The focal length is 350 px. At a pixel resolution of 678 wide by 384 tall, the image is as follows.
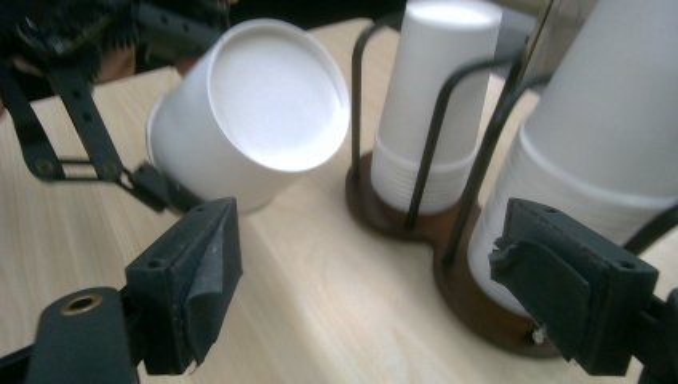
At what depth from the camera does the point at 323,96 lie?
0.134m

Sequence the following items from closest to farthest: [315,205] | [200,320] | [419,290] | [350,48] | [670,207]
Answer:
[200,320], [670,207], [419,290], [315,205], [350,48]

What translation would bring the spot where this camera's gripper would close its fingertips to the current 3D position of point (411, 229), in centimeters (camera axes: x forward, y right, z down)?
(14.0, 4.4, 2.1)

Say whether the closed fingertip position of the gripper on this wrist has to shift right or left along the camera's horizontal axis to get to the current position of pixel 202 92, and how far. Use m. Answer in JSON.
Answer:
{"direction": "left", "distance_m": 0.059}

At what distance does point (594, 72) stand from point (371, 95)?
0.927 ft

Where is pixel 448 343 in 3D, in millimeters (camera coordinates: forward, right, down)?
(201, 64, 88)

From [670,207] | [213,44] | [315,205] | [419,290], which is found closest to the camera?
[670,207]

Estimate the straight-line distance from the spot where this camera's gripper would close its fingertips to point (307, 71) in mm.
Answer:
59

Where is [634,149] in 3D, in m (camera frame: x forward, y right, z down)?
(0.127, 0.109, -0.016)

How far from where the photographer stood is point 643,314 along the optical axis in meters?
0.061

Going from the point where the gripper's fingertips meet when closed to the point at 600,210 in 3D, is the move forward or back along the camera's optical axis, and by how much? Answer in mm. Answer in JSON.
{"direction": "forward", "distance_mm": 31}

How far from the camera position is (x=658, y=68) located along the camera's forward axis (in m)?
0.113

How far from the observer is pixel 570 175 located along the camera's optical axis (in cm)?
14.4

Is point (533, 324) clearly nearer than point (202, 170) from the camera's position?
No

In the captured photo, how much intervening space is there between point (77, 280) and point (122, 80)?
0.284m

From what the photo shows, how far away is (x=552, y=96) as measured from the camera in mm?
148

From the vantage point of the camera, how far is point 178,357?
2.53 inches

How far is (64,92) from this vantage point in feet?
0.482

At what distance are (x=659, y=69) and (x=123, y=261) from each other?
30.4 centimetres

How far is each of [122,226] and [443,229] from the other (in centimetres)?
24.4

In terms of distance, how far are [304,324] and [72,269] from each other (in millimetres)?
170

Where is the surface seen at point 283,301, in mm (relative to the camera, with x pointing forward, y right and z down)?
(221, -35, 70)

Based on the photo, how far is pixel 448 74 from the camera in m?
0.195

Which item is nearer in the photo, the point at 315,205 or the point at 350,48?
the point at 315,205

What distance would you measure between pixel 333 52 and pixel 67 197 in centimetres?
35.4

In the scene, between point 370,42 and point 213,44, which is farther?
point 370,42

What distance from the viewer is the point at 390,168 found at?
249 millimetres
